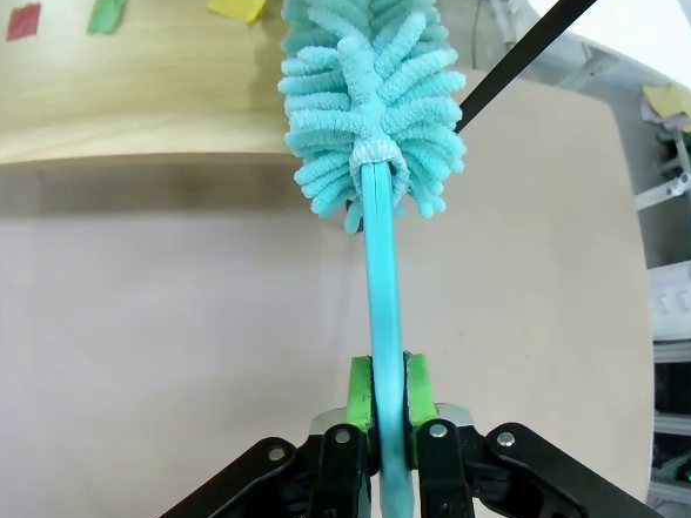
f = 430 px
So how much further back is the point at <536, 96> than the point at <594, 439>, then?
~6.7 cm

